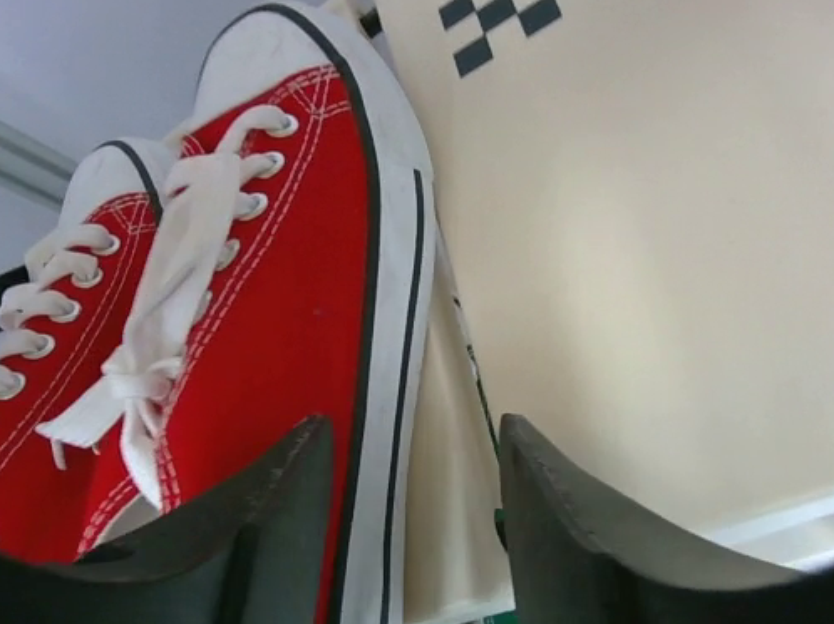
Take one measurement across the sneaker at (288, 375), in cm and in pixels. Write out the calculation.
Actual size ≈ 7.1 cm
Edge pixels: (110, 361), (415, 386)
Size in the image = √((415 - 110)² + (386 - 361)²) = 306 px
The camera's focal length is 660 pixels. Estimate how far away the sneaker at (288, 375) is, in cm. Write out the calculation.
Depth = focal length · actual size / size in the image = 660 · 7.1 / 306 = 15.3 cm
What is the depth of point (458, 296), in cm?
18.2
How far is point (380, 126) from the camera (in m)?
0.179
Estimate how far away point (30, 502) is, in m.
0.166
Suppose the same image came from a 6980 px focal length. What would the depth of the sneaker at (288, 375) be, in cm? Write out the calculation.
Depth = focal length · actual size / size in the image = 6980 · 7.1 / 306 = 162.0 cm
